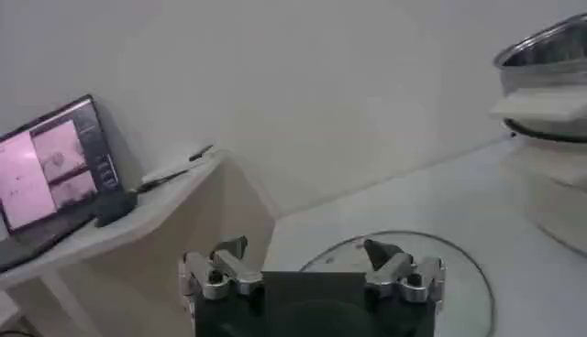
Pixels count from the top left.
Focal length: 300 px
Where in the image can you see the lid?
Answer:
column 459, row 276
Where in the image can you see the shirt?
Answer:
not in the image
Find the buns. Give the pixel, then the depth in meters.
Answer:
no buns visible
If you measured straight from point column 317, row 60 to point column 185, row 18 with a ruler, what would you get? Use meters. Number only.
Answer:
0.285
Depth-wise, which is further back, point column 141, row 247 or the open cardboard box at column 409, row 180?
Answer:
not in this picture
